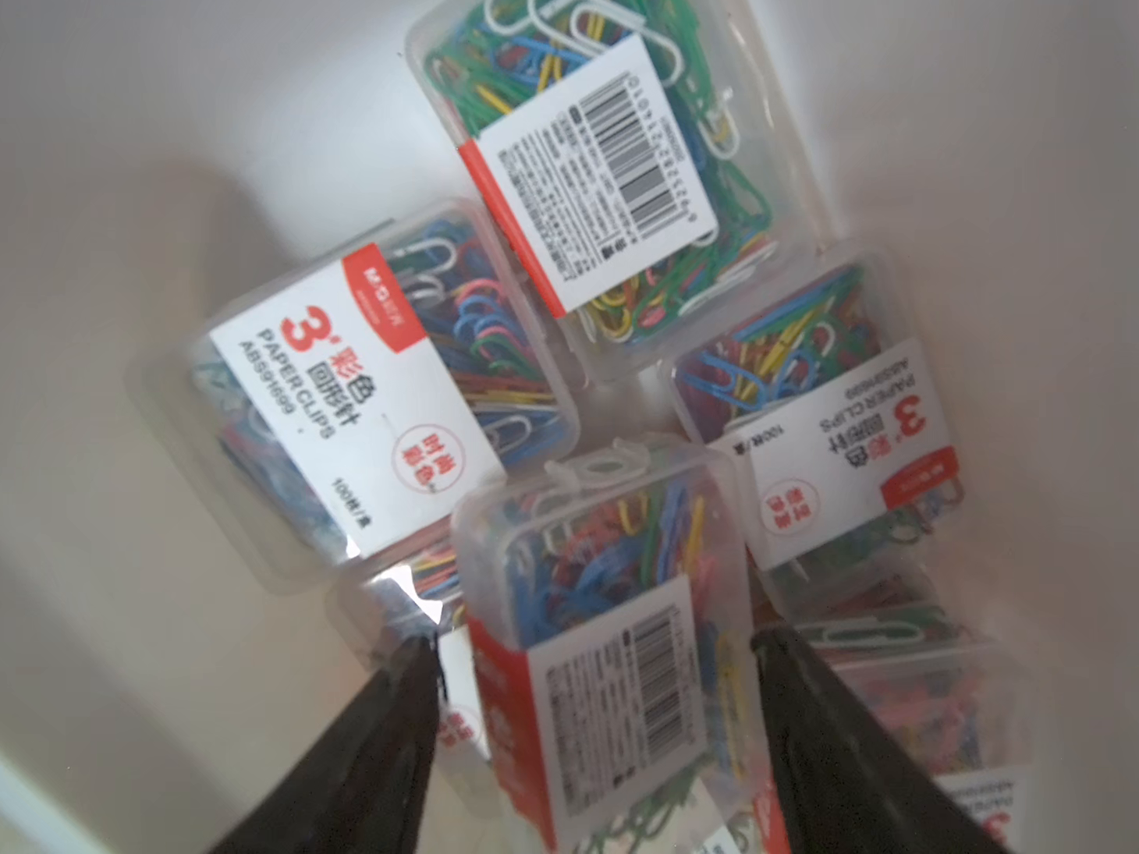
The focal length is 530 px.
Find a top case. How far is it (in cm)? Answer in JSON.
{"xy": [612, 566], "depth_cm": 8.9}
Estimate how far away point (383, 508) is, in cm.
10.4
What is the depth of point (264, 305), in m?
0.092
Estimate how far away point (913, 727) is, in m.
0.106
